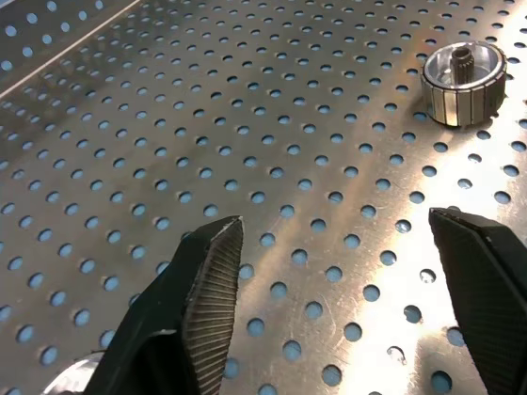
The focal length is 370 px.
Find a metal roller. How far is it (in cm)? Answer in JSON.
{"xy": [465, 100], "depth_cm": 19.1}
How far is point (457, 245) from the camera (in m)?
0.085
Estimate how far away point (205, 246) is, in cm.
7.9
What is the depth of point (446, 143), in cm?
20.3
